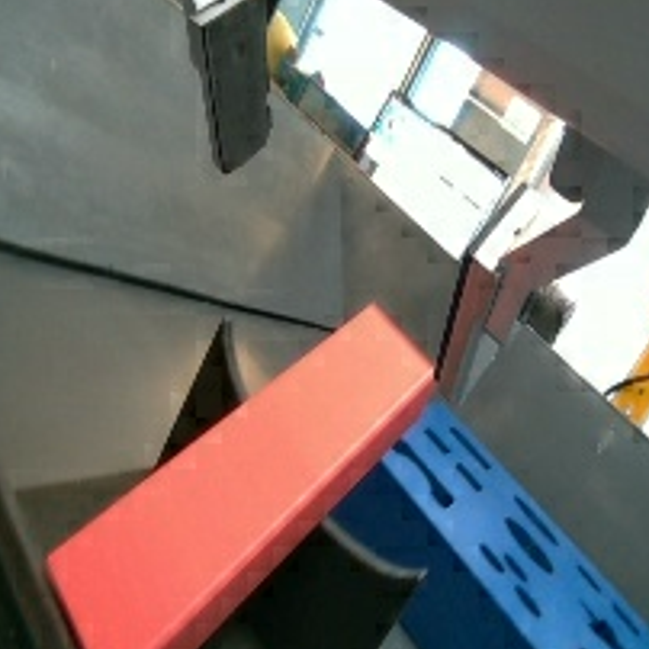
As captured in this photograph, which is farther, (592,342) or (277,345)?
(592,342)

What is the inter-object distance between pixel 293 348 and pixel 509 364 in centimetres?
26.1

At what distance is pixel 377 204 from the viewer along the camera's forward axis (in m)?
0.69

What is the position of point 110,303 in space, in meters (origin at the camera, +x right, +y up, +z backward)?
(-0.148, 0.011, -0.343)

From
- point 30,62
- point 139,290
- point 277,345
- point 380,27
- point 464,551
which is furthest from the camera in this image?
point 380,27

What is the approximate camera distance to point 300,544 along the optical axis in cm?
20.1

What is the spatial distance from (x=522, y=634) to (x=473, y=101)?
2.67m

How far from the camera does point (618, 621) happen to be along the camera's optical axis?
379 millimetres

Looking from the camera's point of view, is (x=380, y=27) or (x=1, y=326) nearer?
(x=1, y=326)

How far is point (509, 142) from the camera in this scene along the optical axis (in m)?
2.51

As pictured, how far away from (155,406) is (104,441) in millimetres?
51

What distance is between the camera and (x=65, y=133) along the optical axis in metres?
0.34

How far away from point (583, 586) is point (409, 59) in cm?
282.7

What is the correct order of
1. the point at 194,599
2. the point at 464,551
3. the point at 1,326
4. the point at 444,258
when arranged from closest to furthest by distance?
the point at 194,599
the point at 1,326
the point at 464,551
the point at 444,258

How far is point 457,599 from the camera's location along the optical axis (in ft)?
0.92

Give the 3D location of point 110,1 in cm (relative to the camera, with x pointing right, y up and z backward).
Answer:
(-16.9, 19.2, -39.5)

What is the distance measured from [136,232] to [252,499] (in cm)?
26.8

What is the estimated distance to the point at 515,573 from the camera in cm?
32.9

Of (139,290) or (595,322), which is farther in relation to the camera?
(595,322)

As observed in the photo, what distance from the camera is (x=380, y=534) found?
0.30 metres

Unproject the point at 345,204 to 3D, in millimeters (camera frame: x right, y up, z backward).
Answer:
(29, 127, -709)

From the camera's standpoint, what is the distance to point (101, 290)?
0.35 m

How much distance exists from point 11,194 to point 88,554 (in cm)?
22.6
